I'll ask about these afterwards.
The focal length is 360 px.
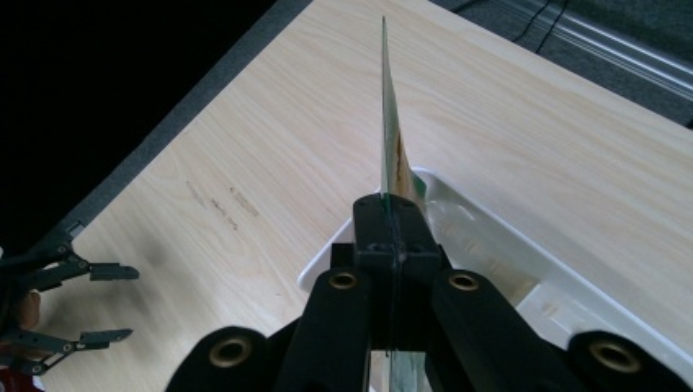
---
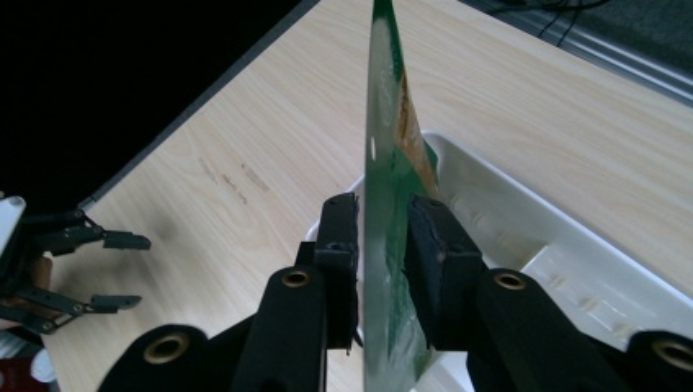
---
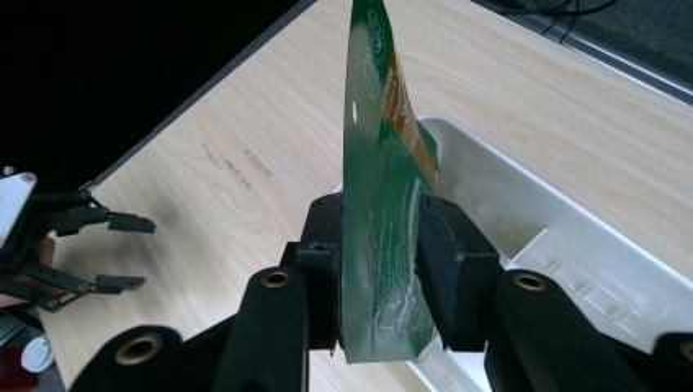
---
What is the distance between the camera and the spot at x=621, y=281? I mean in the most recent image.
9.2 in
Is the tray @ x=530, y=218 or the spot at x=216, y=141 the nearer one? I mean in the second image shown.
the tray @ x=530, y=218
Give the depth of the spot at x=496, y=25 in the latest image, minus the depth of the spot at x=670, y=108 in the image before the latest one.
3.3 in
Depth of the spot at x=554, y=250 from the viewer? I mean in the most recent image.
10.7 in
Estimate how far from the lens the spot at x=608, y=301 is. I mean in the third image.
10.1 in
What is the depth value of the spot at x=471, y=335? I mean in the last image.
2.9 in
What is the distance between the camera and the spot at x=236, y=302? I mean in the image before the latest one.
13.5 in
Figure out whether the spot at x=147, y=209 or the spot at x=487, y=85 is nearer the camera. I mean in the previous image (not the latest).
the spot at x=487, y=85
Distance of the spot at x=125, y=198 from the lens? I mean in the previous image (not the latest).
16.9 in
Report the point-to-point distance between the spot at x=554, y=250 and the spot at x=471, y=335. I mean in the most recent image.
9.5 in
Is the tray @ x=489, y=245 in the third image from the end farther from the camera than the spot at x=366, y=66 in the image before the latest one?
no
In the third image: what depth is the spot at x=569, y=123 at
12.9 in
